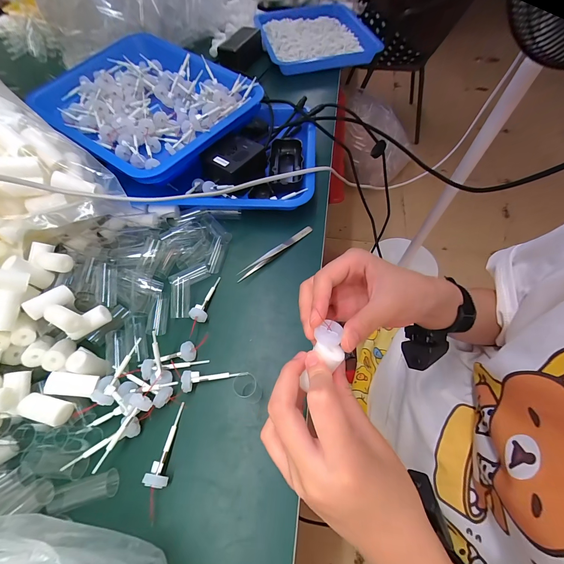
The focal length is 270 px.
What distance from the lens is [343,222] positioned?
55.37 inches

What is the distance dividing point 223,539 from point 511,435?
0.275 metres

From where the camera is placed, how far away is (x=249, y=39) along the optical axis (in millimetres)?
655

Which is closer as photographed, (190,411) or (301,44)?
(190,411)

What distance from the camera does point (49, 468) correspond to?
9.41 inches

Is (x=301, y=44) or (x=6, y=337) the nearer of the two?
(x=6, y=337)

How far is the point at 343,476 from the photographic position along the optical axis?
0.463ft

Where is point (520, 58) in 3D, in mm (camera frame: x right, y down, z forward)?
(496, -465, 559)

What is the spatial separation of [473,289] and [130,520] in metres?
0.452

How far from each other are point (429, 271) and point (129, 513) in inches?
49.41

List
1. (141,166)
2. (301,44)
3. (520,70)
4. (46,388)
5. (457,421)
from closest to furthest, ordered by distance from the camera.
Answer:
(46,388), (457,421), (141,166), (520,70), (301,44)

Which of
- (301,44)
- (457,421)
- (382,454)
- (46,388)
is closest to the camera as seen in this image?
(382,454)

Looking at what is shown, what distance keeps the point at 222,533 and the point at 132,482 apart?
0.093 meters

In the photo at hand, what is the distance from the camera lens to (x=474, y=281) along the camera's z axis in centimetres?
128.7

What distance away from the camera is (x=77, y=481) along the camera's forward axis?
0.238 meters

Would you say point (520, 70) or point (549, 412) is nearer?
point (549, 412)

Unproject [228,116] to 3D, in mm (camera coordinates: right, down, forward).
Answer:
(-81, -249, 404)

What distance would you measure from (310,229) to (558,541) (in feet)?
1.177

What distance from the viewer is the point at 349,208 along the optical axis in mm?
1427

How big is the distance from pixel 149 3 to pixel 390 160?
3.928ft

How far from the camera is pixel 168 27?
62.1 centimetres

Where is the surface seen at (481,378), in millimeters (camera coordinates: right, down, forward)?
(232, 112, 312)

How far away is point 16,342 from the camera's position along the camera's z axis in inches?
10.87
